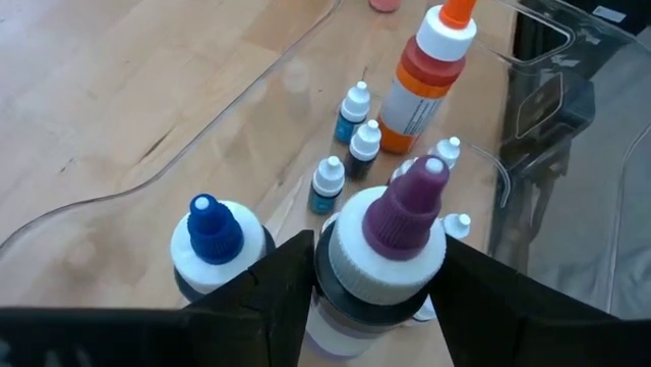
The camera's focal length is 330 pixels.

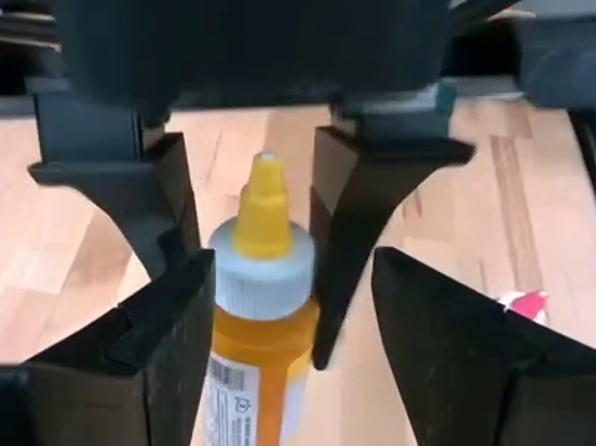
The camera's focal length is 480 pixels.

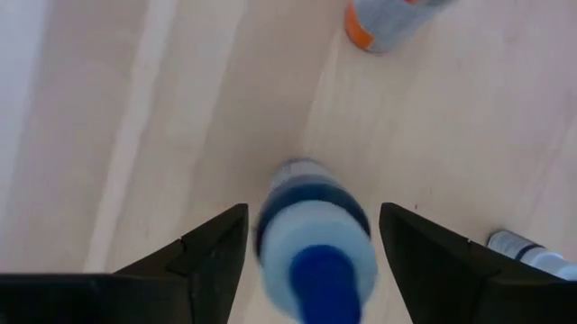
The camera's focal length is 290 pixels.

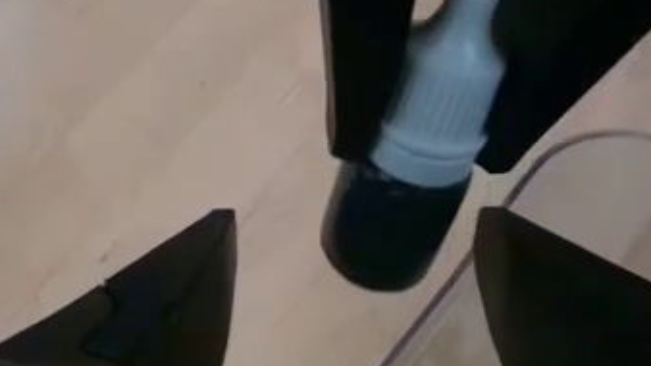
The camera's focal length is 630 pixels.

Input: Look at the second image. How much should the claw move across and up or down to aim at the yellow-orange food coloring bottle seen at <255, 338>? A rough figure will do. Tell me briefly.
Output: Translate 0 inches left and 1 inch down.
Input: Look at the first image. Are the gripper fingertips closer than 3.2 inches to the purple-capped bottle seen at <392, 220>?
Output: Yes
